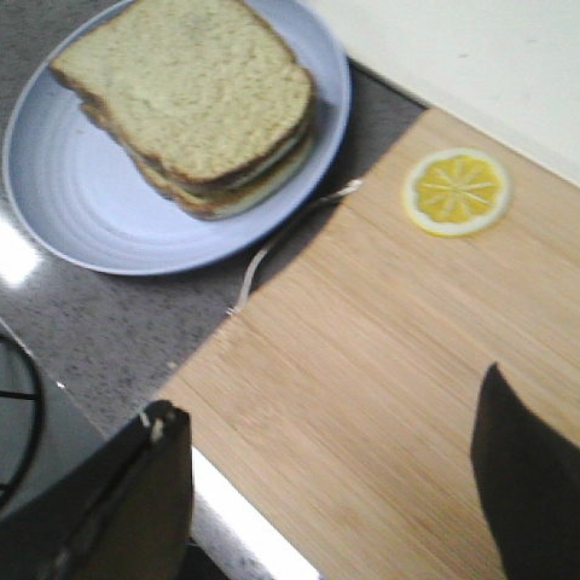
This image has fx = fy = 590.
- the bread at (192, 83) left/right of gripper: left
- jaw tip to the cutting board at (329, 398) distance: 0.190 m
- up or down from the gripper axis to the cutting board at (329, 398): down
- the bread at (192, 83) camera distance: 0.347 m
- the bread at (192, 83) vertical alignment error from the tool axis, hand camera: up: 0.054 m
